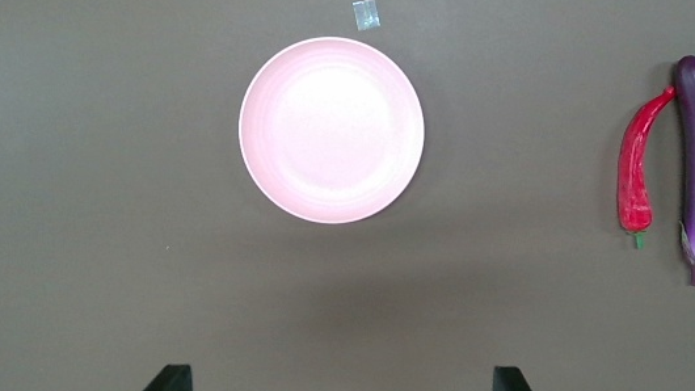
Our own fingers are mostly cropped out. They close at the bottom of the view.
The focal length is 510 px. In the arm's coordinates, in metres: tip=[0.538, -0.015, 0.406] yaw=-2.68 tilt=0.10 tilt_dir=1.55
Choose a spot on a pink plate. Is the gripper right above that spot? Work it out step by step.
Pink plate: pixel (331, 131)
Spot straight below the gripper: (383, 178)
Gap right in the picture ≈ -0.056 m
Gap up in the picture ≈ 0.050 m
Picture right, in the arm's axes = (cos(yaw), sin(yaw)) = (cos(-2.68), sin(-2.68)) = (-0.895, -0.445)
Picture up, in the arm's axes = (-sin(yaw), cos(yaw)) = (0.445, -0.895)
Move = gap right · picture right + gap up · picture up = -0.056 · (-0.895, -0.445) + 0.050 · (0.445, -0.895) = (0.072, -0.020) m
Goal = tip + move = (0.538, -0.015) + (0.072, -0.020) = (0.610, -0.035) m
Length of the move = √(0.072² + (-0.020)²) = 0.075 m
Lined up (within 0.02 m)? 0.075 ≥ 0.02, so no
